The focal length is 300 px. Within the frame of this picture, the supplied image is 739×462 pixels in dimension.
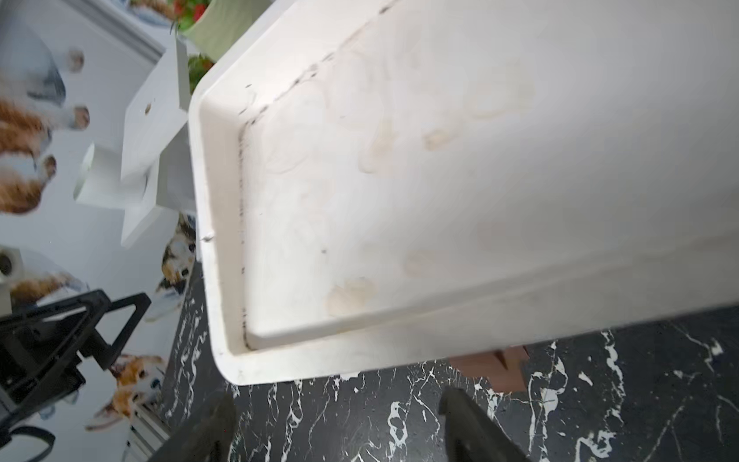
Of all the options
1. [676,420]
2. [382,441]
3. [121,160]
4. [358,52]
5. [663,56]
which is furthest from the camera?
[121,160]

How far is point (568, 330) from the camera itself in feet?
0.339

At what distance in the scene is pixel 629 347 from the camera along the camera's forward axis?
28.2cm

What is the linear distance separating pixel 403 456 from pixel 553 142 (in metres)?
0.347

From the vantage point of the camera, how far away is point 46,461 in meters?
0.487

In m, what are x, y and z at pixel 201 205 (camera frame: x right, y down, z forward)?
(-0.111, -0.016, 0.184)

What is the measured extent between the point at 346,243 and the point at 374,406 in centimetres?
29.0

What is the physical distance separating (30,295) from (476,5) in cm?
76.3

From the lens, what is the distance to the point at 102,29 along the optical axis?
539mm

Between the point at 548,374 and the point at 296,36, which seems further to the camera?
the point at 548,374

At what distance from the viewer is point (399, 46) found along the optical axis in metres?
0.168

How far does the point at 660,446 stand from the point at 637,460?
0.020 meters

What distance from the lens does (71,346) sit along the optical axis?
19.4 centimetres

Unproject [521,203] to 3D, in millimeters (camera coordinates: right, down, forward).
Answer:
(59, -10, 125)

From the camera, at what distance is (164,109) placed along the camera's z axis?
1.141 feet

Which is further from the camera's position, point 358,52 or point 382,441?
point 382,441

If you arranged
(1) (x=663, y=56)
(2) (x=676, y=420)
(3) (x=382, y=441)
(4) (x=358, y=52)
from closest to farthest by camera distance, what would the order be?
(1) (x=663, y=56) < (4) (x=358, y=52) < (2) (x=676, y=420) < (3) (x=382, y=441)

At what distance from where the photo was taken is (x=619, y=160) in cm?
11.3

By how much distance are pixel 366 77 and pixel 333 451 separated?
40.6 cm

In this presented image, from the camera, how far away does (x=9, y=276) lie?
216mm

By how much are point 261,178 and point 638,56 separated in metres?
0.189

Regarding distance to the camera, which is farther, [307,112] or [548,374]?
[548,374]

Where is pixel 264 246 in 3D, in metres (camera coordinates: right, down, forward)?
(-0.068, 0.009, 0.183)
